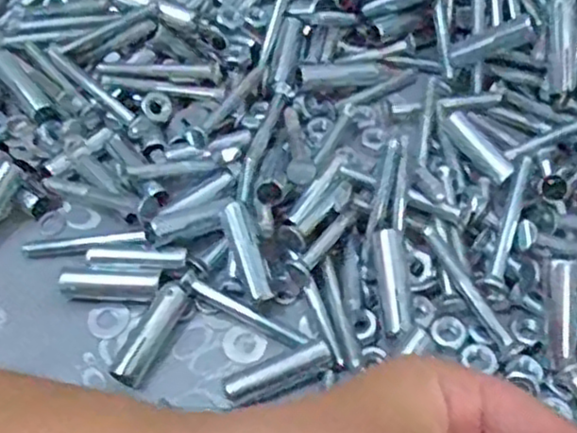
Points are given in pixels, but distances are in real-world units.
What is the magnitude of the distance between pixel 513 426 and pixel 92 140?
21.9 centimetres

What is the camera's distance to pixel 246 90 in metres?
0.340

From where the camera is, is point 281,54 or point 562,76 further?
point 281,54

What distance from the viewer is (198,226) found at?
0.969ft

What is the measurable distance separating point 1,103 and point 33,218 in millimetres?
58

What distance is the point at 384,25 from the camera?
13.67 inches

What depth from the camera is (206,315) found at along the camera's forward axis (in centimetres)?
27.9

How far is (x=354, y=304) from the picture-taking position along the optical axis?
268 millimetres

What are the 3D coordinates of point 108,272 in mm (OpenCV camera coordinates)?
(-71, 22, 287)

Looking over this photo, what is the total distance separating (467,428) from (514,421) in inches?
0.47

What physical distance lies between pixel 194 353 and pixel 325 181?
8.6cm

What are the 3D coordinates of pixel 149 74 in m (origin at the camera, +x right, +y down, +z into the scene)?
(-0.063, -0.065, 0.332)

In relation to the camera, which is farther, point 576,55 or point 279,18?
point 279,18

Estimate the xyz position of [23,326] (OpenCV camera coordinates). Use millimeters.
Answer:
(-102, 42, 280)

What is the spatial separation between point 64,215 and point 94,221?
14 millimetres

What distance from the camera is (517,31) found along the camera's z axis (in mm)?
337

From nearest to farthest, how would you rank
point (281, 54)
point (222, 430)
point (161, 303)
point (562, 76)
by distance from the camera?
point (222, 430) → point (161, 303) → point (562, 76) → point (281, 54)

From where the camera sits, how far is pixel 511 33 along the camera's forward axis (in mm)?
337

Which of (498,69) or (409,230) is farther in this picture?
(498,69)

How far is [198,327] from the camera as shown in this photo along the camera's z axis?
277 millimetres

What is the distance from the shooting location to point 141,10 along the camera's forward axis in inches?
13.03

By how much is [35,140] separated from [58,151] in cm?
1.1

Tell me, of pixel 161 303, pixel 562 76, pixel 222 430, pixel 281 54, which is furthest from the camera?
pixel 281 54
